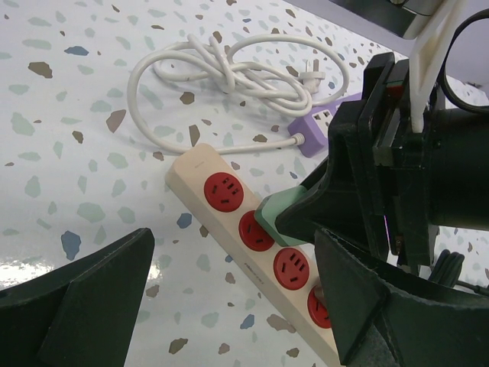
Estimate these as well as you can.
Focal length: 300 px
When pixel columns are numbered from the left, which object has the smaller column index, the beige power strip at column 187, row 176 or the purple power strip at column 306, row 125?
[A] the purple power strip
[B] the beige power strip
[B] the beige power strip
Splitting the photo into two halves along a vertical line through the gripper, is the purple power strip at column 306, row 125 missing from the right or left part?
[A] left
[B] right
[A] left
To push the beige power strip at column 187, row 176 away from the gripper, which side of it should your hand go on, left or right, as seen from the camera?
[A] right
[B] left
[A] right
